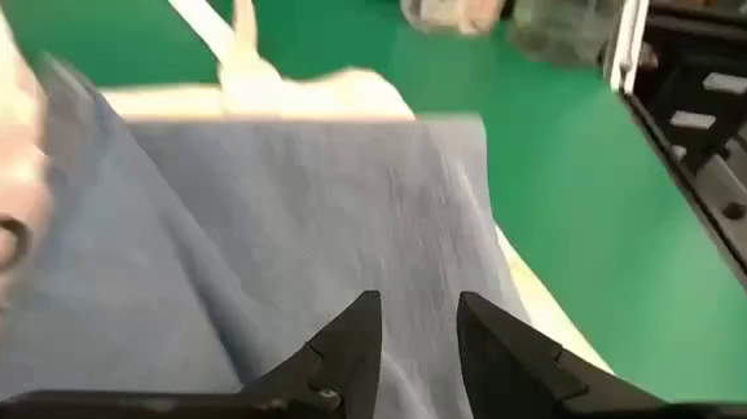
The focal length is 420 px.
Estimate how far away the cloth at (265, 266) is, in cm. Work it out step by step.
Actual span ≈ 19.2 cm
Endpoints: (35, 266), (504, 266)
Span in pixels = 504 − 35 = 469 px
Depth = focal length × actual span / span in pixels = 420 × 19.2 / 469 = 17.2 cm
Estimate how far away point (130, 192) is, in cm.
18.4
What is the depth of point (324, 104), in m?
0.243
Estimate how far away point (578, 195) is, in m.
0.239
